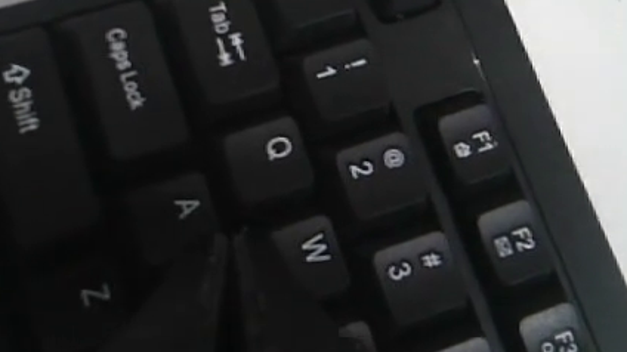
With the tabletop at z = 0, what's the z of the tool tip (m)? about 0.02m
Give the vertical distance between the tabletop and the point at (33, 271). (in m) about 0.02m
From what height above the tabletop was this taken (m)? about 0.14m
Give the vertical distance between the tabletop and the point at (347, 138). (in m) about 0.02m
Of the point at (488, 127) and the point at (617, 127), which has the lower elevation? the point at (617, 127)
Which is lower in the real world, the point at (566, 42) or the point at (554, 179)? the point at (566, 42)
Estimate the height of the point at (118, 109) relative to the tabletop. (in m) about 0.02m
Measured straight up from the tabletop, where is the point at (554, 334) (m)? about 0.02m
